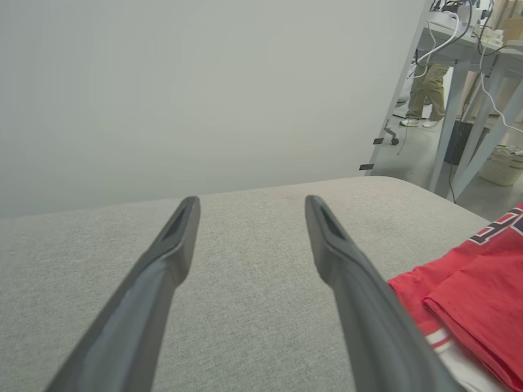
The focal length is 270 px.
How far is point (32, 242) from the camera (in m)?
0.30
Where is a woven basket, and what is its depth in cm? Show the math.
Position in the image: (504, 164)
Edges: (496, 184), (516, 147)
Size in the image = √((516 - 496)² + (184 - 147)²) = 42 px
Real size ≈ 27.8 cm
Depth = focal length · real size / size in the image = 270 · 27.8 / 42 = 178.7 cm
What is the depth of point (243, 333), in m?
0.23
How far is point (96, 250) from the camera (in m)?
0.30
